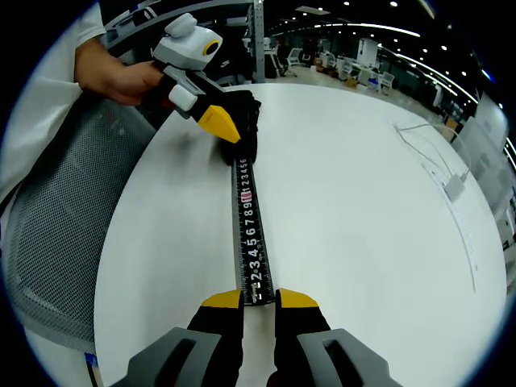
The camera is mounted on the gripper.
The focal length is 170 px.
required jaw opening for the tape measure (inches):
0.9
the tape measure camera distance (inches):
5.2
